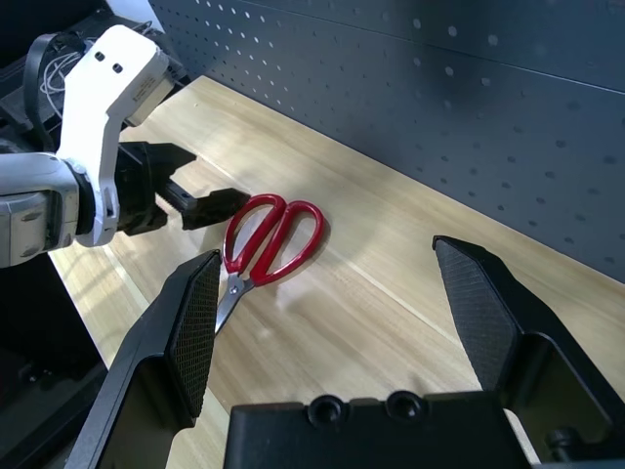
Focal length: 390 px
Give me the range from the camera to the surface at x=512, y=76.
21.6cm

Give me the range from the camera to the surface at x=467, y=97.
24.9cm

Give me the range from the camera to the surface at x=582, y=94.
19.5cm

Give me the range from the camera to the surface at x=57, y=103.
66.8cm

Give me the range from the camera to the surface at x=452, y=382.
24.1cm

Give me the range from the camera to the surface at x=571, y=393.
7.1cm

